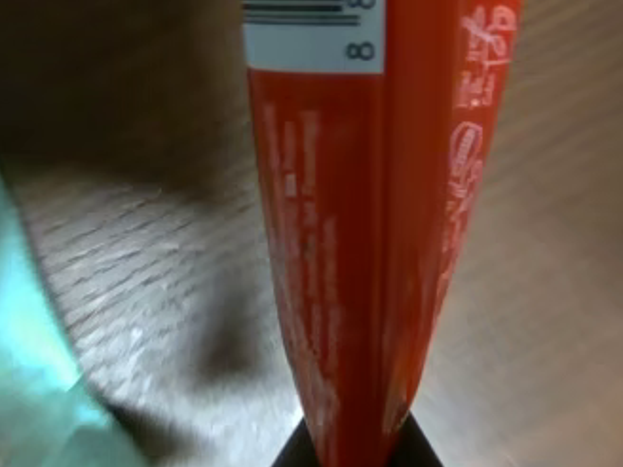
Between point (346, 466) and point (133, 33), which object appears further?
point (133, 33)

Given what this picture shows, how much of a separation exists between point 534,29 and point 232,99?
7.2 centimetres

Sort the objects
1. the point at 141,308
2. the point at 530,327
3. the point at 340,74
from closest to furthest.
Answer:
the point at 340,74, the point at 141,308, the point at 530,327

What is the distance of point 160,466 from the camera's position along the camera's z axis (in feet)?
0.496

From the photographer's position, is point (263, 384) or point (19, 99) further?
point (263, 384)

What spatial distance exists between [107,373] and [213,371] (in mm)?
23

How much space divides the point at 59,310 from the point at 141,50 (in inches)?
2.19

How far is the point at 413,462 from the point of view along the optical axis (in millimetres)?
74

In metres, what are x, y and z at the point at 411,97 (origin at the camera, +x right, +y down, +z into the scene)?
(0.011, -0.014, 0.064)

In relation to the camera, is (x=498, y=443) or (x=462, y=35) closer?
(x=462, y=35)

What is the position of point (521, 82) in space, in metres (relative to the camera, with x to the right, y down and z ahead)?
(0.050, -0.036, 0.144)

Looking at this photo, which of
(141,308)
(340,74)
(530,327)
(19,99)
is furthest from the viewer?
(530,327)

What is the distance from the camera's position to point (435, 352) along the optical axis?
0.536 ft

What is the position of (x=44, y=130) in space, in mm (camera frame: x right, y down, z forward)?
(-50, -20, 119)

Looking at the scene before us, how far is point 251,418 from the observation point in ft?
0.506

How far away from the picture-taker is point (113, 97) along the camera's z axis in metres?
0.120

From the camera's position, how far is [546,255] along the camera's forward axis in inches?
6.43

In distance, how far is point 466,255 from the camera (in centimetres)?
15.6

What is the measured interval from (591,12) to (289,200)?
0.366ft

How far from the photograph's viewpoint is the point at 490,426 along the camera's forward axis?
0.179 m

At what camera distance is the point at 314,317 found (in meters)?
0.069

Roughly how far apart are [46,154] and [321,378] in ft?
0.257
